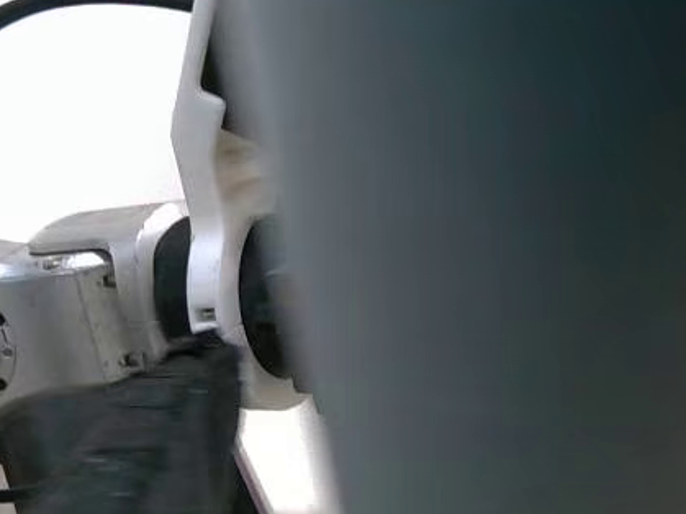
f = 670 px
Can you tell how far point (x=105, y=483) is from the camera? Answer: 6cm
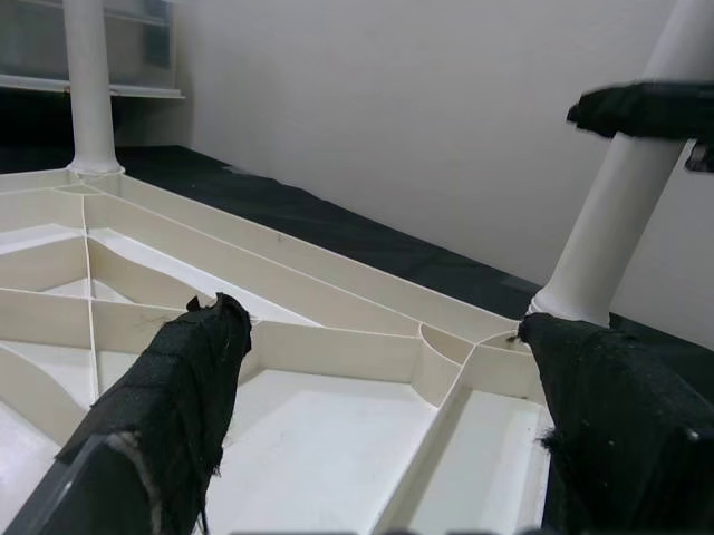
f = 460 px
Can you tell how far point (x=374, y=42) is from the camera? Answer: 59cm
